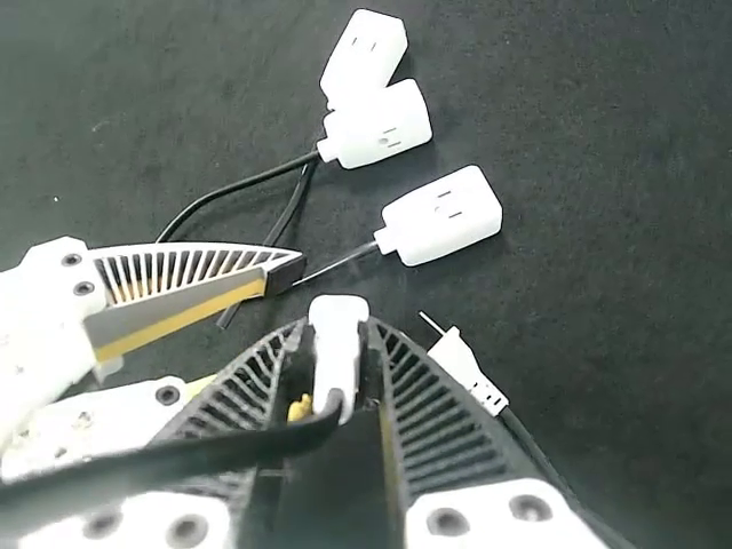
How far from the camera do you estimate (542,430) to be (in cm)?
20.6

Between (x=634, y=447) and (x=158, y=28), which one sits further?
(x=158, y=28)

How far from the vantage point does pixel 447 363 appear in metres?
0.215

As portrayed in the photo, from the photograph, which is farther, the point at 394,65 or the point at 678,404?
the point at 394,65

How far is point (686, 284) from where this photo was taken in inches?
8.35

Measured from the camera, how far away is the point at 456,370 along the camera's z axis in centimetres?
21.4

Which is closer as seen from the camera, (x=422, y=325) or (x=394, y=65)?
(x=422, y=325)

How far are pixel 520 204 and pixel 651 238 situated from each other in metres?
0.055

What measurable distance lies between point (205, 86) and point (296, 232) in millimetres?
116

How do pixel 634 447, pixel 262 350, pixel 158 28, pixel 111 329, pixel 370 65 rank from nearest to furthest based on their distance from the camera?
pixel 262 350, pixel 111 329, pixel 634 447, pixel 370 65, pixel 158 28

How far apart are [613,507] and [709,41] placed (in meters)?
0.214

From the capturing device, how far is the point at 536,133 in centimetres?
24.8

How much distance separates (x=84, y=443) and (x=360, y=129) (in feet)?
0.602

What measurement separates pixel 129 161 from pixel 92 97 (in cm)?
6.1

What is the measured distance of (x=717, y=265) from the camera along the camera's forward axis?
0.212 m

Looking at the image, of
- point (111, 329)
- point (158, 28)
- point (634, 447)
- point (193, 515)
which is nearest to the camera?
point (193, 515)

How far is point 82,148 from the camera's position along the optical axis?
31.2cm

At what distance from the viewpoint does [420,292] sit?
0.236 metres

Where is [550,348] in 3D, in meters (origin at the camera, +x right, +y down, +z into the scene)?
(0.079, 0.034, 0.216)

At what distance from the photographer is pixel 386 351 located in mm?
115

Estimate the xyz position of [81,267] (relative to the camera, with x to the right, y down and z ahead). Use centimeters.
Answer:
(-7.6, 0.0, 14.3)

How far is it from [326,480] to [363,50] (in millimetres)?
205

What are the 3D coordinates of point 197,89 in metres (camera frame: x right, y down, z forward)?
(-0.095, -0.104, 0.306)
